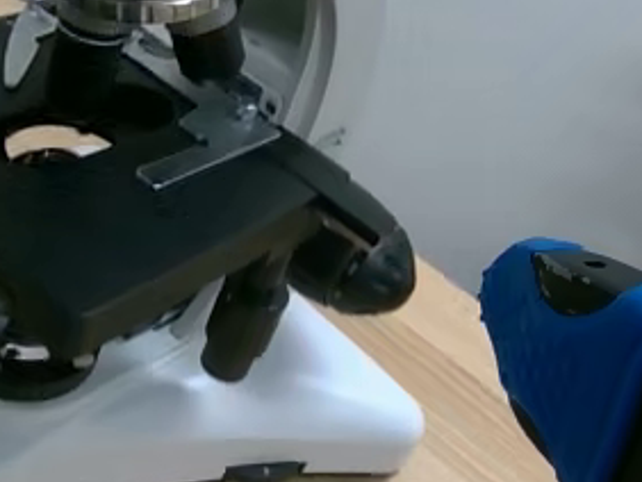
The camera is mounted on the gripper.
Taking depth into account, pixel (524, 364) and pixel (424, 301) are 499 millimetres apart.
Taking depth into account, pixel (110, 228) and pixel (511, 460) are 343 millimetres apart.
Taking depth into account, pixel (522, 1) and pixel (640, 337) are 1305 millimetres apart.
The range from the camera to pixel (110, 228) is 260 millimetres.
